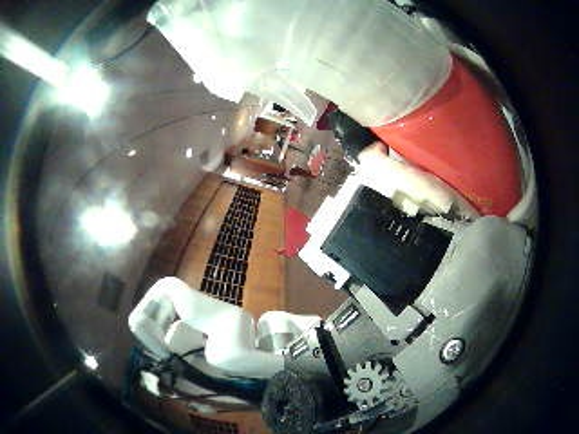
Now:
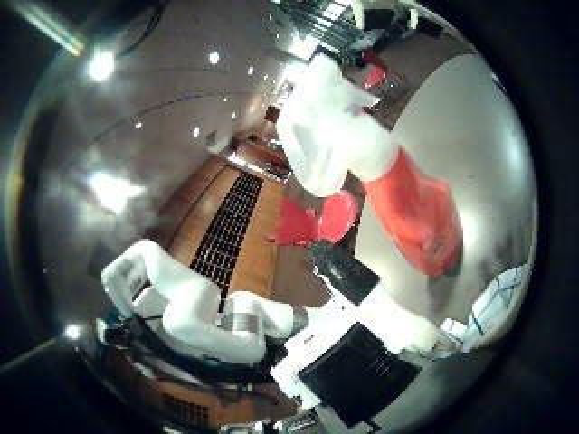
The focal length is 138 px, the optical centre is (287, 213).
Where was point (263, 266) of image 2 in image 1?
[274, 277]
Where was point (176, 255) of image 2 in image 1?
[186, 279]
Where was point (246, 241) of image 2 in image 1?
[253, 254]
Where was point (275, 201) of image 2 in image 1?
[276, 211]
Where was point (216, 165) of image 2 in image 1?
[212, 183]
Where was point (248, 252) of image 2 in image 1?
[257, 265]
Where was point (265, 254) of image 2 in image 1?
[273, 265]
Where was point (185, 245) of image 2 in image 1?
[193, 266]
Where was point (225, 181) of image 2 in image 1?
[224, 198]
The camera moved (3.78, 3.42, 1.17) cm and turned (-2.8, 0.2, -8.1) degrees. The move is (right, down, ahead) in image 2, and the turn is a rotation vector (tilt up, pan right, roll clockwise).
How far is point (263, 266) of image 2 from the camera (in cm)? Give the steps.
In image 1: (274, 277)
Lens distortion: small
Corrected for the turn = (274, 277) rotated by (2.8, -0.2, 8.1) degrees = (266, 267)
Shift in x = 266 - 263 = 3 px, too small to triangulate
Depth by eye: about 278.1 cm
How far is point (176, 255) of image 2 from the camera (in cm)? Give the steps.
In image 1: (186, 279)
Lens distortion: too large to triangulate
Depth by eye: about 215.8 cm
